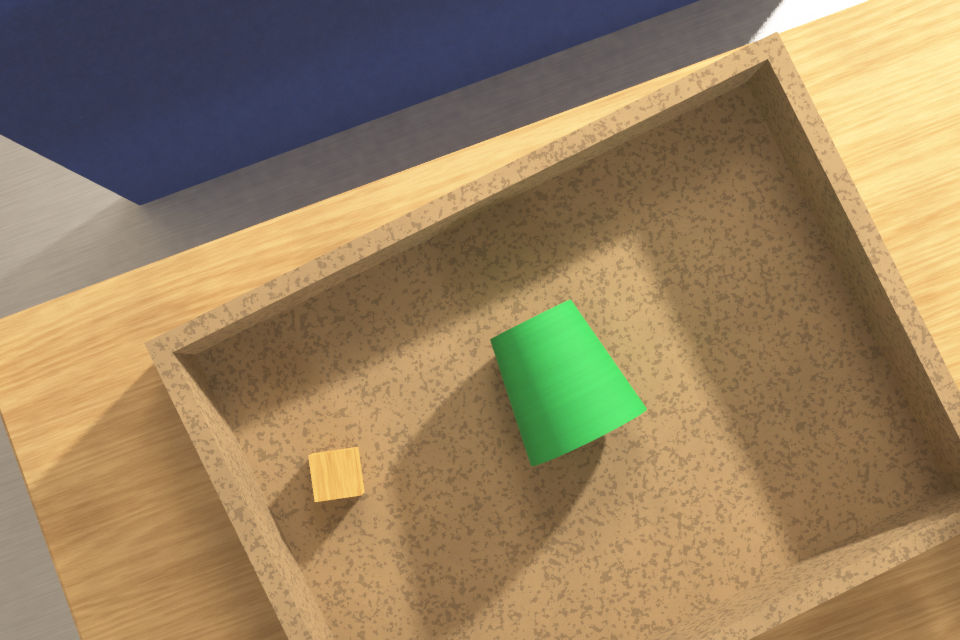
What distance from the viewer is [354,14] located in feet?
4.172

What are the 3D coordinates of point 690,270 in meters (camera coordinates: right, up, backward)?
(0.129, 0.030, -0.943)

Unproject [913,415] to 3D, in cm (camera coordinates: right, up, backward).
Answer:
(26.5, -5.8, -94.0)

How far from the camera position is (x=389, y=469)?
3.077 feet

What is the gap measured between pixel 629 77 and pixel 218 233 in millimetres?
501

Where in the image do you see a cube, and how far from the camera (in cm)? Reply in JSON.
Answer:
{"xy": [336, 474], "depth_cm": 91.0}

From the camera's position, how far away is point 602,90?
175.9 centimetres

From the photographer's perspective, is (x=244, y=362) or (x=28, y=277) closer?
(x=244, y=362)

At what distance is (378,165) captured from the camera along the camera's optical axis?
69.09 inches

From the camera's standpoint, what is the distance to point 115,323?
0.944 metres

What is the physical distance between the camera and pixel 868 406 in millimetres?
940

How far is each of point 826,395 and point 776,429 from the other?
37mm

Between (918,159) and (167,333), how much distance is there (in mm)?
466

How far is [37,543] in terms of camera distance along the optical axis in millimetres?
1738

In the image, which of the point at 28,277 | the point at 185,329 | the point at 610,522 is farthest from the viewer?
the point at 28,277

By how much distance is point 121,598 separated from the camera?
93.7 cm

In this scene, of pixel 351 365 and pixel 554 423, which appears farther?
pixel 351 365

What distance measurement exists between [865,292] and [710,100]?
0.495ft
